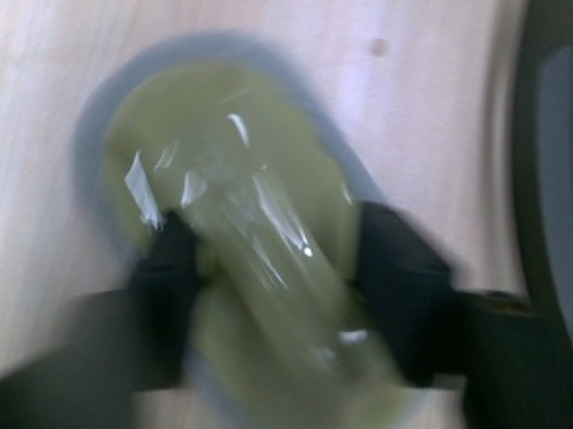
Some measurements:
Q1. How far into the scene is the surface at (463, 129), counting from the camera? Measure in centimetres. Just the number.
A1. 15.7

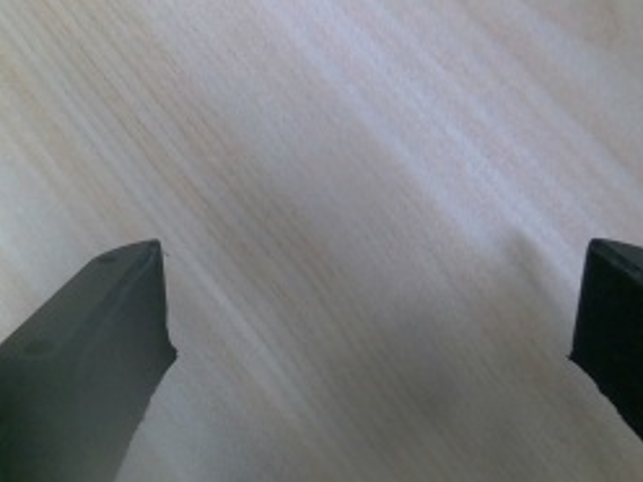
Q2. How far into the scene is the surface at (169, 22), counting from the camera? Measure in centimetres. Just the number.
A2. 12.3

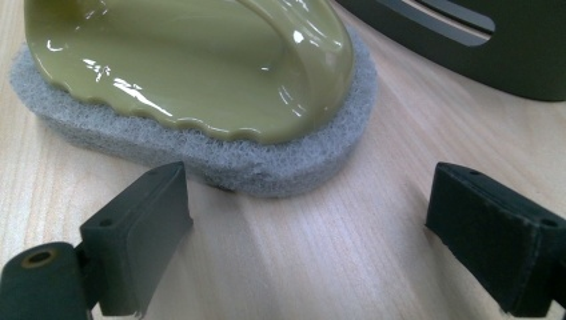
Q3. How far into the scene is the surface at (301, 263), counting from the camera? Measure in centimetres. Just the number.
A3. 9.5

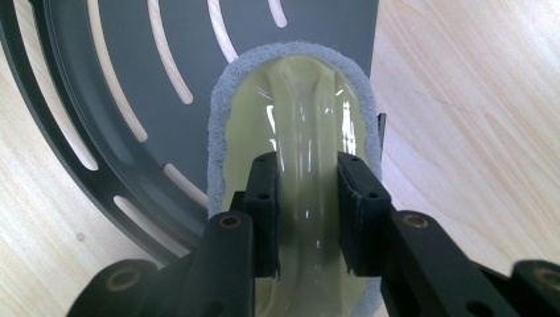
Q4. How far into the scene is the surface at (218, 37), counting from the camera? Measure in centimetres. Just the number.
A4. 19.2

